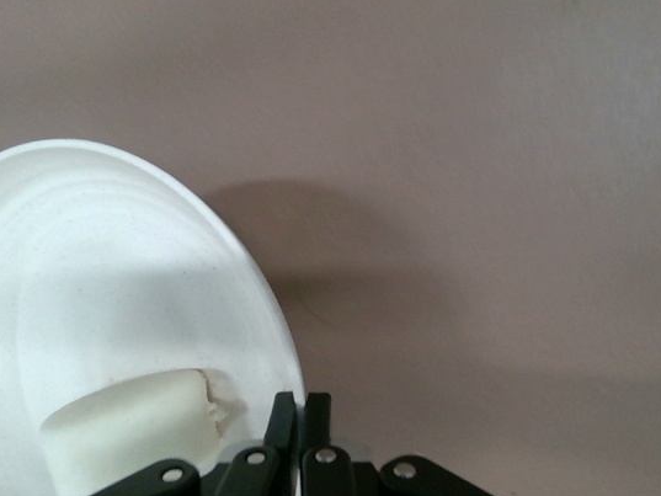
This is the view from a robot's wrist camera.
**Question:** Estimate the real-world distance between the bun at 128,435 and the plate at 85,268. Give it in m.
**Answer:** 0.070 m

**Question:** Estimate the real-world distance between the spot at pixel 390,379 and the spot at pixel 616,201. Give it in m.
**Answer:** 0.136 m

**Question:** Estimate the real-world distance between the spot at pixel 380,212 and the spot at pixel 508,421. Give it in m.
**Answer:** 0.121 m

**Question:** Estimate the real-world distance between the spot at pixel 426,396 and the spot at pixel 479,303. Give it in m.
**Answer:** 0.055 m

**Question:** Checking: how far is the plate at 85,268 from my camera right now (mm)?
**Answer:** 198 mm

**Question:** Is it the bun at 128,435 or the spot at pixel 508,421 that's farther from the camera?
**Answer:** the spot at pixel 508,421

